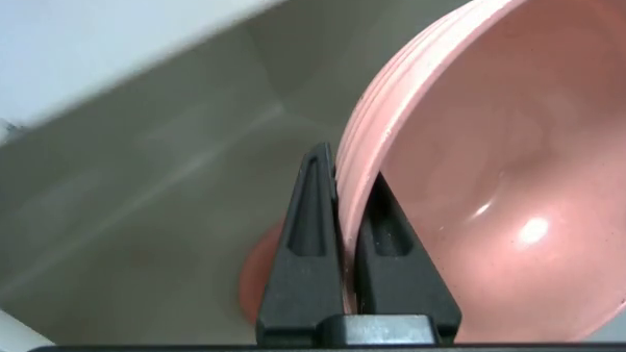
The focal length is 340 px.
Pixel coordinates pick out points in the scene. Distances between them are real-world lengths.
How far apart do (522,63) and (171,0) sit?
134 mm

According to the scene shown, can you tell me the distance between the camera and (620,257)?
146 millimetres

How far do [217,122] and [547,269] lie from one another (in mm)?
611

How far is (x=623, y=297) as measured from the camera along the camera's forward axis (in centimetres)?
14.0

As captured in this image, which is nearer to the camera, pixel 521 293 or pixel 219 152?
pixel 521 293

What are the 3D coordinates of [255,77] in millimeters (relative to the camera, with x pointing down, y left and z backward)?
(-191, 110, -665)

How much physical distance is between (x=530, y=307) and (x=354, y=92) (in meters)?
0.390

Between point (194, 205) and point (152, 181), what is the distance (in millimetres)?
119

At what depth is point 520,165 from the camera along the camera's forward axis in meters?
0.164

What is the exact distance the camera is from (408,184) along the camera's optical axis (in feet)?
0.495

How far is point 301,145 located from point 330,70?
161mm

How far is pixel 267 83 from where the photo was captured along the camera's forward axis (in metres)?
0.683

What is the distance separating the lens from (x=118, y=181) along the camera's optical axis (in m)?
0.599

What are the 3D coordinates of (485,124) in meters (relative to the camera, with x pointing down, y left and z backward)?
(-0.023, -0.079, -0.154)

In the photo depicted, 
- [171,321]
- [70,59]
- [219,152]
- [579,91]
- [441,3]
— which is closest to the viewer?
[70,59]

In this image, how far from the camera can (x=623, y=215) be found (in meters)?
0.148

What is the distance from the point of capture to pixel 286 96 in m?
0.654

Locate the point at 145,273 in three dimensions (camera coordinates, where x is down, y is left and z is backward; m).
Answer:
(0.140, 0.241, -0.490)

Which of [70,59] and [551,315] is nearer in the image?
[70,59]

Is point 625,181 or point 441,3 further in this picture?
point 441,3

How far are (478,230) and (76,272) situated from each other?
58.4 cm

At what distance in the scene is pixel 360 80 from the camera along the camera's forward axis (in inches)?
18.51

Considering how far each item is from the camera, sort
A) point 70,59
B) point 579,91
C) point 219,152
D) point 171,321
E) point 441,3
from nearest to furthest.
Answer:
point 70,59 < point 579,91 < point 441,3 < point 171,321 < point 219,152
